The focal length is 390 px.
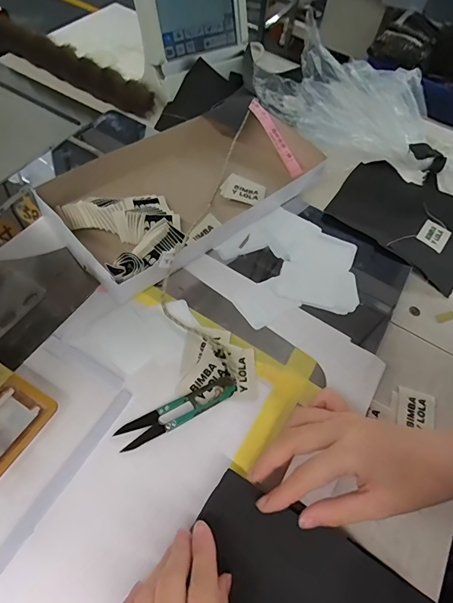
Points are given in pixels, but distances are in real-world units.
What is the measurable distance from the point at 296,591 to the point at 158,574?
121mm

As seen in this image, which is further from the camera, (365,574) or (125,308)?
(125,308)

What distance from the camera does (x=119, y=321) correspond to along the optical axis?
0.37 meters

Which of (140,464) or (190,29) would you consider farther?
(190,29)

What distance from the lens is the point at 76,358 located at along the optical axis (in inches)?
13.59

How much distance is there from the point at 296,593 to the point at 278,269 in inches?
11.29

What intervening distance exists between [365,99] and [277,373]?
0.39 m

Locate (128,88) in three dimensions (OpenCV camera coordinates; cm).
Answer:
(-13.8, -30.1, 54.5)

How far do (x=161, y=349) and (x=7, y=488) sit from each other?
157 millimetres

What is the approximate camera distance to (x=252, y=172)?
19.71 inches

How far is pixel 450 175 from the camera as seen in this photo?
520mm

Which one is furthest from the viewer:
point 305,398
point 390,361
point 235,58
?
point 235,58

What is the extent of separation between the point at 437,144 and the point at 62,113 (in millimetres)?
529

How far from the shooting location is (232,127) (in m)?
0.50

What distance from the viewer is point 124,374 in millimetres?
342

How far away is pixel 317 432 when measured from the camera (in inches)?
10.83

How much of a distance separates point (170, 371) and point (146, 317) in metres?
0.06

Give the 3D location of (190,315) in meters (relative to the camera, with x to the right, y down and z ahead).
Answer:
(-0.036, 0.013, 0.377)

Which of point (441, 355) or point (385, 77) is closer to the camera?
point (441, 355)

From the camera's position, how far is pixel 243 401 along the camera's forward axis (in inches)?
13.45

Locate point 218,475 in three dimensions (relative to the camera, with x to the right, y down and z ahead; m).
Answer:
(-0.007, 0.140, 0.311)

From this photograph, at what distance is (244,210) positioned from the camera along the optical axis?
18.00 inches

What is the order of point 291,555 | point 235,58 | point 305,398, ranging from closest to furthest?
1. point 291,555
2. point 305,398
3. point 235,58
